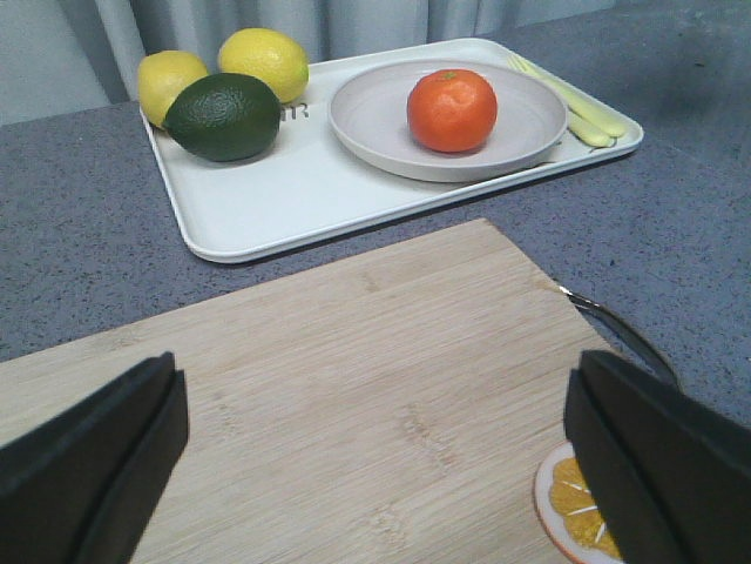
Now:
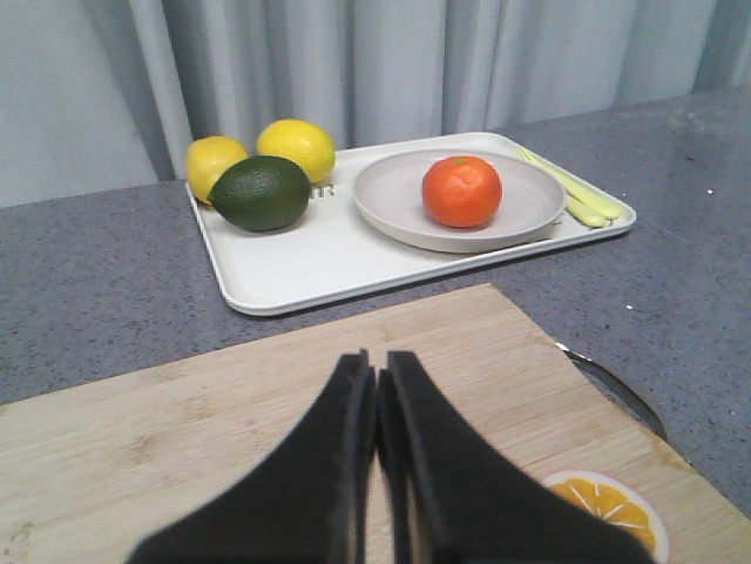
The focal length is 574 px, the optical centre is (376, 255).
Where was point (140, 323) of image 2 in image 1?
[91, 275]
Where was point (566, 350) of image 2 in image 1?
[569, 294]
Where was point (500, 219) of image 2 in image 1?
[495, 140]
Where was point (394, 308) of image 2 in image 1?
[379, 251]
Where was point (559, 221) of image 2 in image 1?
[559, 141]
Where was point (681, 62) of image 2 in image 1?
out of view
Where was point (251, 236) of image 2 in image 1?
[215, 168]
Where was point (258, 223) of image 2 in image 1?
[222, 153]
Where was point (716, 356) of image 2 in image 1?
[732, 294]
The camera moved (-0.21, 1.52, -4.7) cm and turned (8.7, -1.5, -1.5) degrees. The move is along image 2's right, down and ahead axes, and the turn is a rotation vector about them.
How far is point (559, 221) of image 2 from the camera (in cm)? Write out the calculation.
Same point in image 1: (559, 141)
Lens distortion: small
Corrected for the turn = (559, 141) rotated by (-8.7, 1.5, 1.5) degrees = (574, 234)
Disparity in x = 574 − 559 = 15 px
Pixels from centre = 574 − 376 = 198 px
Depth = (focal length × move right − pixels from centre × move ahead) / disparity = (574 × (-0.21) − 198 × (-4.7)) / 15 = (-120.54 − (-930.6)) / 15 = 810.06 / 15 = 54.0 cm
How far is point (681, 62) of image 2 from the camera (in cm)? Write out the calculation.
Same point in image 1: out of view, so can't triangulate
Estimated depth ≈ 88.7 cm
